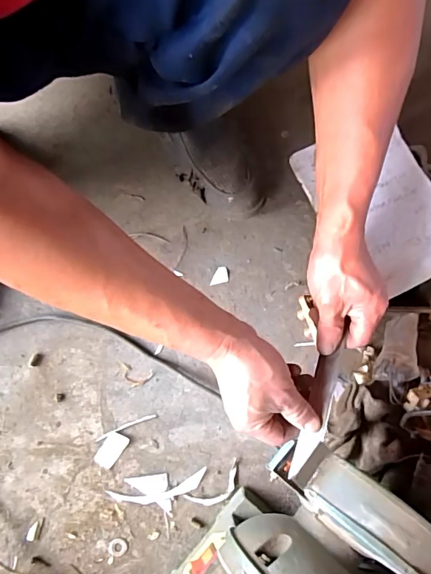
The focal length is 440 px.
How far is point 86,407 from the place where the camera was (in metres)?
0.547

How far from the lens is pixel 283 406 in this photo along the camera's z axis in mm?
394

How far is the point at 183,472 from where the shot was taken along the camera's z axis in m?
0.528

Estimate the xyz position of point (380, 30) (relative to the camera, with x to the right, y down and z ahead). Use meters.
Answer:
(0.128, -0.197, 0.367)

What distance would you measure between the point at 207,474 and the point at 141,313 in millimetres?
273

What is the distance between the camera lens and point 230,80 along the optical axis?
12.64 inches

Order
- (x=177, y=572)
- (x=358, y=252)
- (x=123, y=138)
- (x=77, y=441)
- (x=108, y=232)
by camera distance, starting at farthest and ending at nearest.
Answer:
(x=123, y=138), (x=77, y=441), (x=177, y=572), (x=358, y=252), (x=108, y=232)

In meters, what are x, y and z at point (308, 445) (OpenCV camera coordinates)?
(0.089, 0.154, 0.416)

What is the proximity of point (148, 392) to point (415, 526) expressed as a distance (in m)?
0.338

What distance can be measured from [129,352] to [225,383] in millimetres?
210

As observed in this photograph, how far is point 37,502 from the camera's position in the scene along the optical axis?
1.702ft

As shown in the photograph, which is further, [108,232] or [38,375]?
[38,375]

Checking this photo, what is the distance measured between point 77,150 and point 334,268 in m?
0.421

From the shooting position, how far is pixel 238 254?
0.606 meters

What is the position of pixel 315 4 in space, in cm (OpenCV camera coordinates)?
(5.6, -15.8, 26.7)

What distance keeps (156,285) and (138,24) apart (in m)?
0.188

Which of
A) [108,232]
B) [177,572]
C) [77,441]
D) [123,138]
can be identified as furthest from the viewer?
[123,138]

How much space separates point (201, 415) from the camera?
21.65 inches

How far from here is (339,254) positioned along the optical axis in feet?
1.355

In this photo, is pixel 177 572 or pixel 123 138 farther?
pixel 123 138

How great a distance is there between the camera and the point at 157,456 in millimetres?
534

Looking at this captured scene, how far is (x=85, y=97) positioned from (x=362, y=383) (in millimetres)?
546

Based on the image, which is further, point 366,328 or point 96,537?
point 96,537
